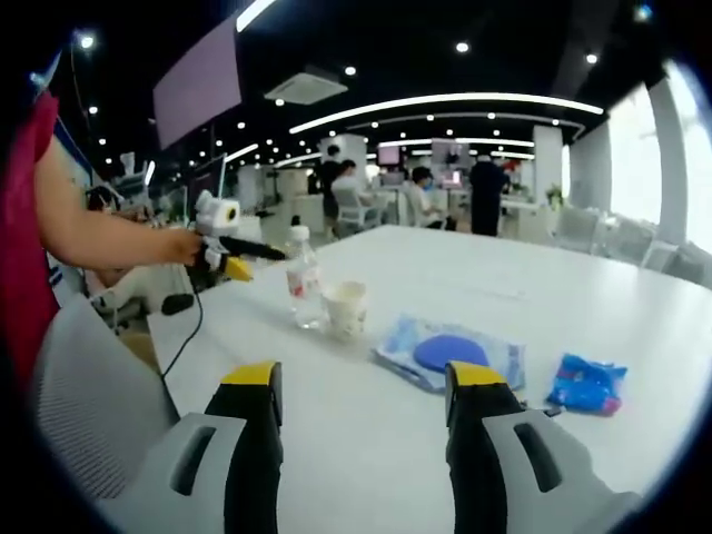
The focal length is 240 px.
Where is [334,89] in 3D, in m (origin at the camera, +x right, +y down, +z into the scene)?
(-0.401, -2.584, 2.831)

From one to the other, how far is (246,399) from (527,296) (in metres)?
0.579

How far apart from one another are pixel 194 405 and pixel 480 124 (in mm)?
6520

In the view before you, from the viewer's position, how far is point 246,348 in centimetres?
34.2

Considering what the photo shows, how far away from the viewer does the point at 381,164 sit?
3.550 metres

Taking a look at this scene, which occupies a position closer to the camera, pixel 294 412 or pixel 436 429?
pixel 436 429

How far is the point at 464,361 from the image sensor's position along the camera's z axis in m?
0.282

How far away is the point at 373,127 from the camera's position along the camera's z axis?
5.168 meters

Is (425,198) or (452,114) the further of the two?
(452,114)

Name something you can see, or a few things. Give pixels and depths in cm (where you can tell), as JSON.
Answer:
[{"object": "white paper cup", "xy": [346, 309], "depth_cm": 34.2}, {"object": "small blue pouch", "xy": [586, 385]}, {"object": "blue-and-white flat packet", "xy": [451, 354], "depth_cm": 30.0}, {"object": "white desk", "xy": [623, 323]}, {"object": "clear water bottle", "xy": [302, 278]}]

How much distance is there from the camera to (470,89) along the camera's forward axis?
287.1 centimetres

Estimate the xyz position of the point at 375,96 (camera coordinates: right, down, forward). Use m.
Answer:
(0.271, -3.139, 3.663)

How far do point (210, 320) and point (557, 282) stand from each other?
888 millimetres

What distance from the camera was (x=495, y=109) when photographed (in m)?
3.616

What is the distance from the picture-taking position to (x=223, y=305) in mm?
484

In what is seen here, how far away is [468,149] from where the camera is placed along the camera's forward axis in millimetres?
2934

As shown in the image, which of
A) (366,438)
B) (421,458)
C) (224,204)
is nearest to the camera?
(421,458)

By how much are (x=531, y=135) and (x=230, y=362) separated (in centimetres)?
661.1
